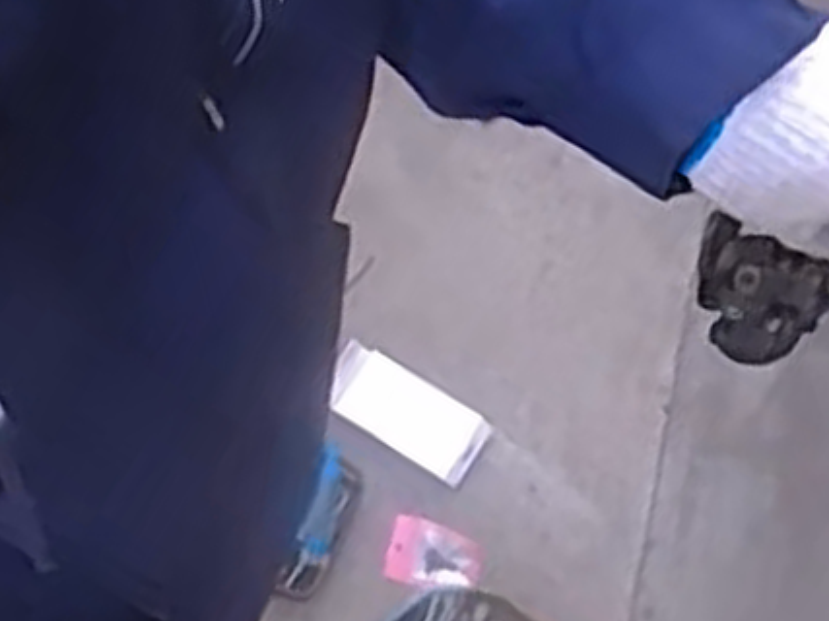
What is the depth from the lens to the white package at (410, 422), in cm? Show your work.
Opposite edges: (337, 363), (480, 455)
Actual size across the view ≈ 17.5 cm
Size in pixels = sqrt((480 - 337)^2 + (455 - 363)^2) = 170 px
Focal length ≈ 1440 px
Distance = focal length * actual size / size in pixels = 1440 * 17.5 / 170 = 148.2 cm
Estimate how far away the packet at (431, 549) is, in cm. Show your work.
Opposite edges: (385, 550), (479, 550)
Actual size across the view ≈ 9.6 cm
Size in pixels = 479 - 385 = 94 px
Distance = focal length * actual size / size in pixels = 1440 * 9.6 / 94 = 147.1 cm
